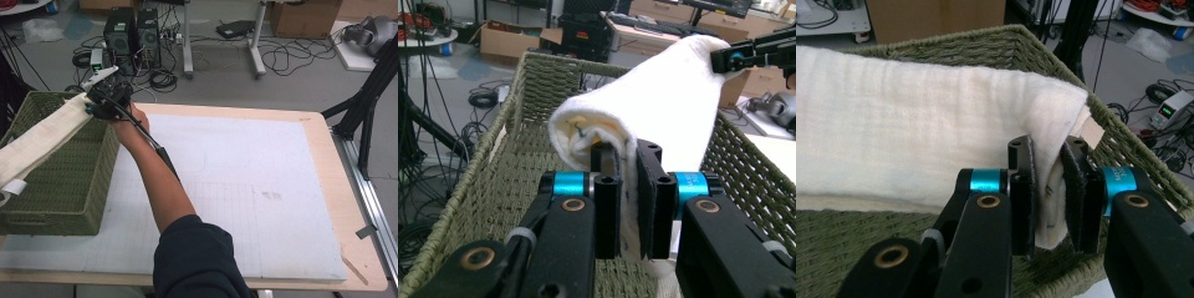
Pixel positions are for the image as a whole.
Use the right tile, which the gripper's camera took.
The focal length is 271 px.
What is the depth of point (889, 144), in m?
0.14
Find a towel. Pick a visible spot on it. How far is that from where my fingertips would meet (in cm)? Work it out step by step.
Where the fingertips would meet: pixel (1038, 164), depth ≈ 11.2 cm
Towel: pixel (908, 130), depth ≈ 13.9 cm
Forward = object depth - fingertip depth = 13.9 - 11.2 = 2.7 cm
Right of the fingertips ≈ -6.5 cm
Down from the fingertips ≈ -1.6 cm
Total distance = √(forward² + right² + down²) = √(2.7² + (-6.5)² + (-1.6)²) = 7.2 cm
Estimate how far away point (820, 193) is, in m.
0.13
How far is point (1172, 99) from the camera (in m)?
1.36
